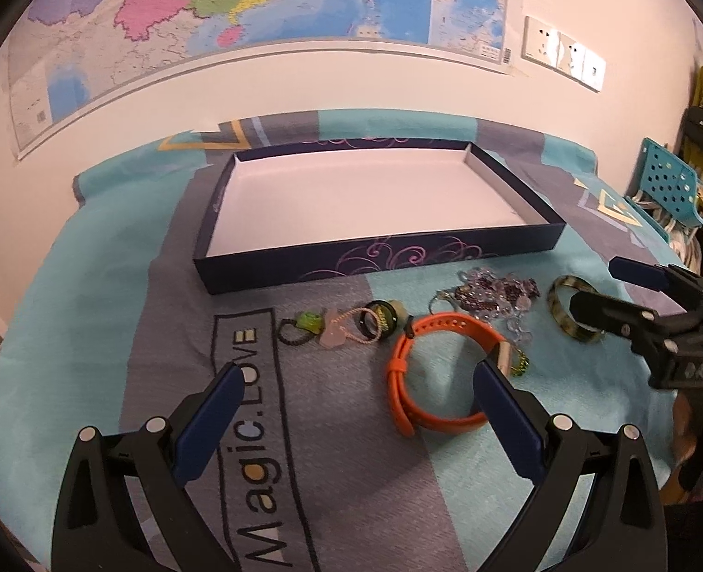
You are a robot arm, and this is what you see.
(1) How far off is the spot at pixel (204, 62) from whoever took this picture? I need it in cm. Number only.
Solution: 25.7
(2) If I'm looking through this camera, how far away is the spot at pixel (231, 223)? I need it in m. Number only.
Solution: 0.230
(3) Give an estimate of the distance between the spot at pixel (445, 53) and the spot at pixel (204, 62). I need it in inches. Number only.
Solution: 13.6
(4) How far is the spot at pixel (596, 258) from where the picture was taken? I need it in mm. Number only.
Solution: 215
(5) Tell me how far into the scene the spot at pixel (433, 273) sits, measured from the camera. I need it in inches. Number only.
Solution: 7.7
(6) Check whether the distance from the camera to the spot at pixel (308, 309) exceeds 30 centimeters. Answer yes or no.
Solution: no
